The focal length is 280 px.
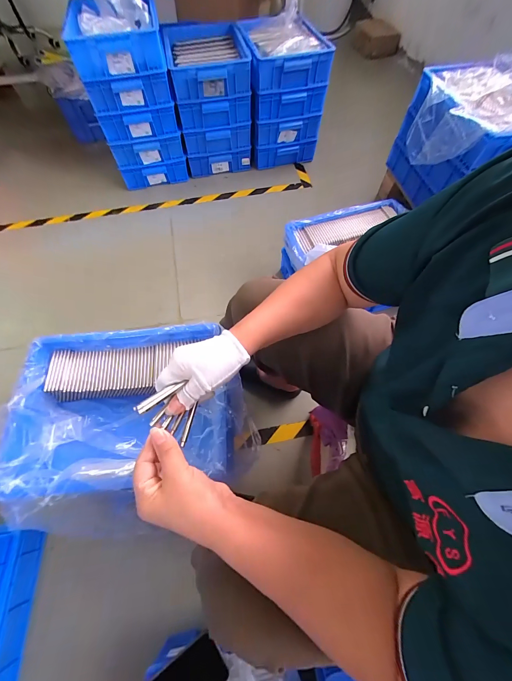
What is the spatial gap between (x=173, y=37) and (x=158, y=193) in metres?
0.54

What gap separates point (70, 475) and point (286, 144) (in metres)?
1.43

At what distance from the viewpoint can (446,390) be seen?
0.731 feet

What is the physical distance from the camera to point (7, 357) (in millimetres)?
871

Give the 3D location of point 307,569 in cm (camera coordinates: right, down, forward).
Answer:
(4.5, 20.6, 26.3)

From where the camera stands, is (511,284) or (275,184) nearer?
(511,284)

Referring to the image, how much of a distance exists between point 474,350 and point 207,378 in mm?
246

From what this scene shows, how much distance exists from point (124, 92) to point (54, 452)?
1.11 metres

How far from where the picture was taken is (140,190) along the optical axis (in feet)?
4.01

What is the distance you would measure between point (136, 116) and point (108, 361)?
0.93m

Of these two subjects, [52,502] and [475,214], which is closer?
[475,214]

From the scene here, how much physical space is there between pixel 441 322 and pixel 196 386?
0.25m

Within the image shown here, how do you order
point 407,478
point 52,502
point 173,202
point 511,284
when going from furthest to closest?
point 173,202, point 52,502, point 407,478, point 511,284

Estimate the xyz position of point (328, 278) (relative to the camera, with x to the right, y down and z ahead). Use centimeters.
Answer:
(10.1, -8.9, 39.5)

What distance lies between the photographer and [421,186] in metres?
0.98

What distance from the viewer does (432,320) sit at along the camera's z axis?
9.95 inches

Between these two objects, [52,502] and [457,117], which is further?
[457,117]

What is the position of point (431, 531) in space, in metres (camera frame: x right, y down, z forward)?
(0.138, 0.151, 0.234)

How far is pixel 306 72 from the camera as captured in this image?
3.392ft

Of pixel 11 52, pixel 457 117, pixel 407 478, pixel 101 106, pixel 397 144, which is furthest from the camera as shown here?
pixel 11 52

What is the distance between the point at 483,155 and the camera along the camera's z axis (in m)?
0.77

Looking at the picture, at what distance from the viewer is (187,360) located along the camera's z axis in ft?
1.06

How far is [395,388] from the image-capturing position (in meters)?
0.28
